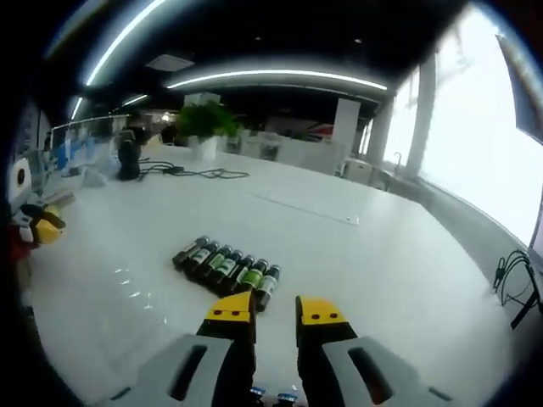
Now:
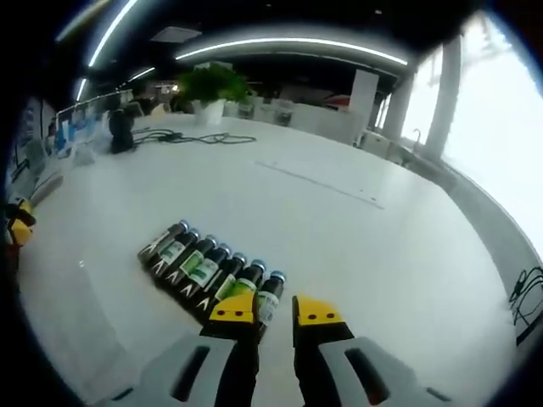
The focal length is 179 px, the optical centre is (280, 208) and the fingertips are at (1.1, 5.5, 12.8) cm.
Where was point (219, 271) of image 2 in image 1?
[237, 266]
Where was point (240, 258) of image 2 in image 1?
[250, 258]
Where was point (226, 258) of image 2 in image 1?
[240, 258]
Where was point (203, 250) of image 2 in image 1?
[223, 254]
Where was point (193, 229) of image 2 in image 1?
[213, 241]
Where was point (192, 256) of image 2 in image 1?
[216, 257]
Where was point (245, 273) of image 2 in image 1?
[255, 266]
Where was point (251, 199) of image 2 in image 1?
[252, 222]
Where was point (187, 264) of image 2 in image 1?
[213, 262]
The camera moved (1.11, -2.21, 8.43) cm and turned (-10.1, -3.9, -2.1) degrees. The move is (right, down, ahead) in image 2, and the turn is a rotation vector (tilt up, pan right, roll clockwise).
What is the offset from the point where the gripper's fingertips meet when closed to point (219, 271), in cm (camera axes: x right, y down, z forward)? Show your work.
Same point in image 1: (237, 266)
Lens distortion: small
Without the rotation = (237, 266) rotated by (10.1, 3.9, 2.1) degrees = (250, 231)
Parallax in y = 231 − 271 = -40 px
Pixels from centre = 231 − 208 = 23 px
Depth = (focal length × move down − pixels from centre × move ahead) ÷ parallax = (179 × (-2.21) − 23 × 8.43) ÷ (-40) = (-395.59 − 193.89) ÷ (-40) = -589.48 ÷ (-40) = 14.7 cm
Right of the camera ≈ -5.5 cm
Down from the camera ≈ 5.7 cm
From the fingertips = (right, down, depth) − fingertips = (-5.5, 5.7, 14.7) − (1.1, 5.5, 12.8) = (-6.6, 0.2, 1.9) cm
Between the fingers? no
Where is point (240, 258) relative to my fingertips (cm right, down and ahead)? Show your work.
Same point in image 1: (250, 258)
Lens distortion: small
Without the rotation = (250, 258) rotated by (10.1, 3.9, 2.1) degrees = (262, 224)
Parallax in y = 224 − 258 = -34 px
Pixels from centre = 224 − 208 = 16 px
Depth = (focal length × move down − pixels from centre × move ahead) ÷ parallax = (179 × (-2.21) − 16 × 8.43) ÷ (-34) = (-395.59 − 134.88) ÷ (-34) = -530.47 ÷ (-34) = 15.6 cm
Right of the camera ≈ -3.6 cm
Down from the camera ≈ 4.5 cm
From the fingertips = (right, down, depth) − fingertips = (-3.6, 4.5, 15.6) − (1.1, 5.5, 12.8) = (-4.7, -1.0, 2.8) cm
Between the fingers? no
